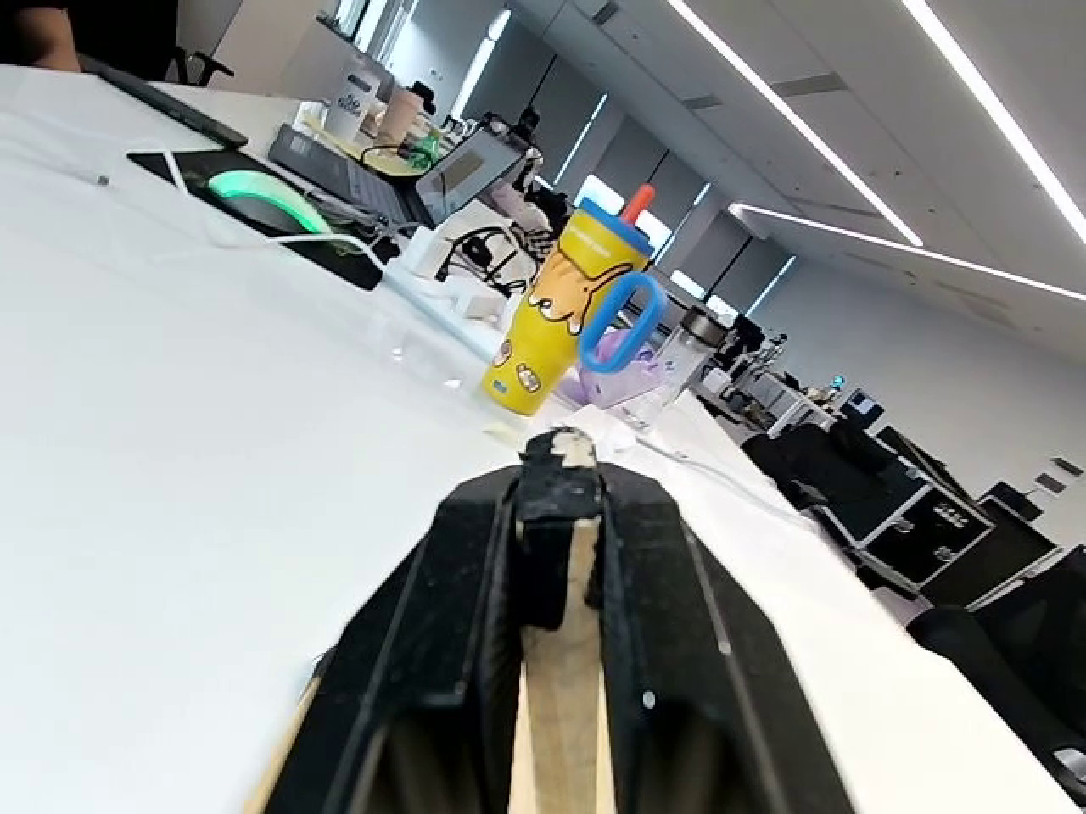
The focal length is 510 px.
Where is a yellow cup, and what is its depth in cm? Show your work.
Position in the image: (598, 250)
Edge pixels: (507, 406), (620, 222)
Size in the image = √((620 - 507)² + (406 - 222)²) = 216 px
Real size ≈ 20.0 cm
Distance = focal length · real size / size in the image = 510 · 20.0 / 216 = 47.2 cm
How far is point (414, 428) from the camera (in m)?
0.379
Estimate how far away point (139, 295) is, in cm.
31.4
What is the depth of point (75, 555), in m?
0.177
